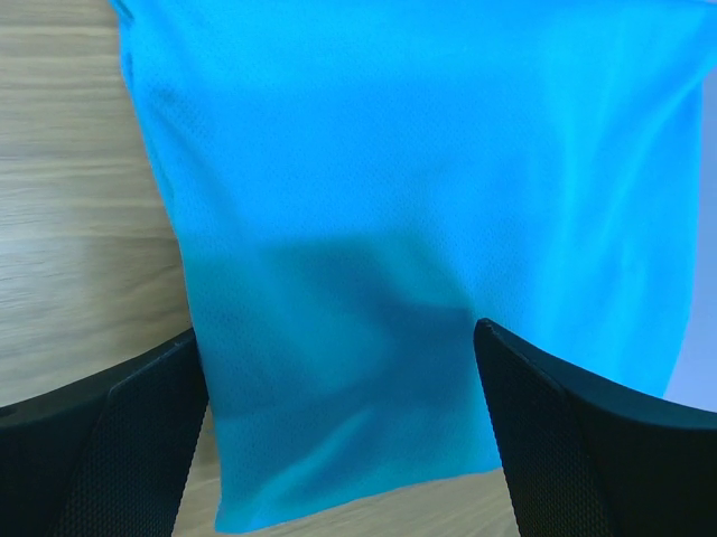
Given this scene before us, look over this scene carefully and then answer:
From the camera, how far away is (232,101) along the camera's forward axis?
0.129 meters

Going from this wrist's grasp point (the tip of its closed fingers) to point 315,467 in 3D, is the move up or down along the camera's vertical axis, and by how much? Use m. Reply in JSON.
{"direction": "down", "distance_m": 0.047}

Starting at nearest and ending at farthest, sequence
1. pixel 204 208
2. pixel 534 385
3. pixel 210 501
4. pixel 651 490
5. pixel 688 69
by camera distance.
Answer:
pixel 651 490, pixel 534 385, pixel 204 208, pixel 210 501, pixel 688 69

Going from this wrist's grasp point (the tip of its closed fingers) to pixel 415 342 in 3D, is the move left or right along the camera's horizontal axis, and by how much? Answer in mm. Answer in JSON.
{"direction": "right", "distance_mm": 25}

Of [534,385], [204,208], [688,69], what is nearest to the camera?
[534,385]

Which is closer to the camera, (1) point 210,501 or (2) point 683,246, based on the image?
(1) point 210,501

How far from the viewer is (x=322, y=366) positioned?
145 millimetres

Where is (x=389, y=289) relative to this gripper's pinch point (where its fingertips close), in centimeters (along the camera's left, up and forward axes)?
(-1.6, 1.3, 0.3)

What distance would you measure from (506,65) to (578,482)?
14.0cm

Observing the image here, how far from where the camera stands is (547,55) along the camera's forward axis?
0.166m

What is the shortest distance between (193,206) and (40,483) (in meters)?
0.079

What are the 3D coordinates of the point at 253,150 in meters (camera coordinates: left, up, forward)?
(0.032, 0.036, 0.132)

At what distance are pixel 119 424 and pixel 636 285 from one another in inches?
8.60

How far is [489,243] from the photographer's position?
16.3cm

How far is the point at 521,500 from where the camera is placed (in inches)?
4.16

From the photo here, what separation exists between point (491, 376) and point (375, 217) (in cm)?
6.2

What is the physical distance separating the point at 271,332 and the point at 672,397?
0.229 meters

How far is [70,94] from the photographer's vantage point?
0.128 m

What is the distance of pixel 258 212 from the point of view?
13.3 centimetres

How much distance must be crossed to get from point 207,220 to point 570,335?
0.158 meters

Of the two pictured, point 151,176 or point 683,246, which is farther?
point 683,246

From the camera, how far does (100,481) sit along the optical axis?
0.081m

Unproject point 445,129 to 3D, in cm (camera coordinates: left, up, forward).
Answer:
(-2.9, 5.0, 15.4)

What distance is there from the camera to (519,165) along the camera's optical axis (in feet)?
0.544

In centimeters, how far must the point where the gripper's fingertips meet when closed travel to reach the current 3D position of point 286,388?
2.7

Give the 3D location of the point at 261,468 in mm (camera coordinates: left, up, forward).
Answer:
(32, -63, 140)

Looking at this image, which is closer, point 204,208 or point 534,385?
point 534,385
